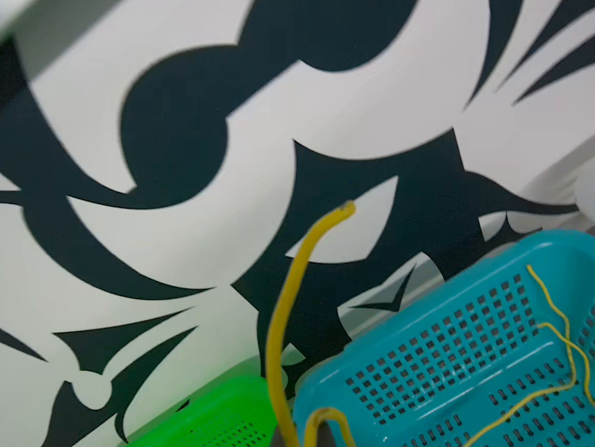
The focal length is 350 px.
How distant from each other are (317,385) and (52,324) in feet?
0.740

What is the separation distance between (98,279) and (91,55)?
15.6 centimetres

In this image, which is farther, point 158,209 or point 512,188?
point 512,188

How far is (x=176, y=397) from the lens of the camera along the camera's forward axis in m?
0.373

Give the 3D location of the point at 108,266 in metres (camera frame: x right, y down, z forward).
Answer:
(-0.148, 0.032, 0.271)

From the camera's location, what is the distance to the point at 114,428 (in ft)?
1.215

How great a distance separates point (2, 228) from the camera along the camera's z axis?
0.232 meters

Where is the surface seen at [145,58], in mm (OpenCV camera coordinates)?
(-88, -89, 208)

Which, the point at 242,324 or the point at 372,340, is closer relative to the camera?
the point at 372,340

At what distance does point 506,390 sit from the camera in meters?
0.302

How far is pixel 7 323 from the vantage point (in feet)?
0.885

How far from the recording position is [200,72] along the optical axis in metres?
0.221

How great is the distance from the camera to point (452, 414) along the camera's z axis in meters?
0.310

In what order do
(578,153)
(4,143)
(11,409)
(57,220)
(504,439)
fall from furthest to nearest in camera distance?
(578,153)
(11,409)
(504,439)
(57,220)
(4,143)

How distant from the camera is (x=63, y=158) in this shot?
0.222m

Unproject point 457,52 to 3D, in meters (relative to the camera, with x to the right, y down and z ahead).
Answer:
(0.117, -0.116, 0.264)

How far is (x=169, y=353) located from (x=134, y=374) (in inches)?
1.66

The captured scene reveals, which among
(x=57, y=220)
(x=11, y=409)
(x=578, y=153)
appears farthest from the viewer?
(x=578, y=153)

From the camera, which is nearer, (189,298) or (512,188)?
(189,298)

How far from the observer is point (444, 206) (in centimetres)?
33.9

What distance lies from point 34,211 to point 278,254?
182mm

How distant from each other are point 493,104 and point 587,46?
3.36 inches

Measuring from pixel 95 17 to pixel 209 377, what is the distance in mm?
315
